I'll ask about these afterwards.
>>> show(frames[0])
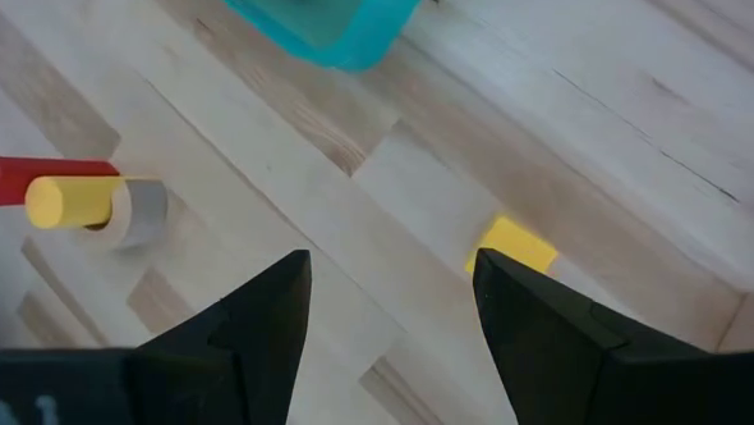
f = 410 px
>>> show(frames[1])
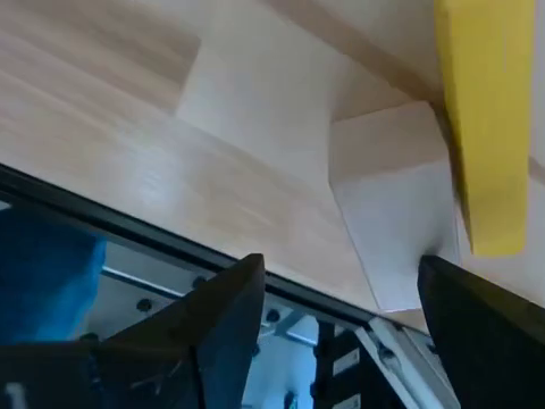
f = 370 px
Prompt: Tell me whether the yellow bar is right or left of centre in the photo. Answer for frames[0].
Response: left

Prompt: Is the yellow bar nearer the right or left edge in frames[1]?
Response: right

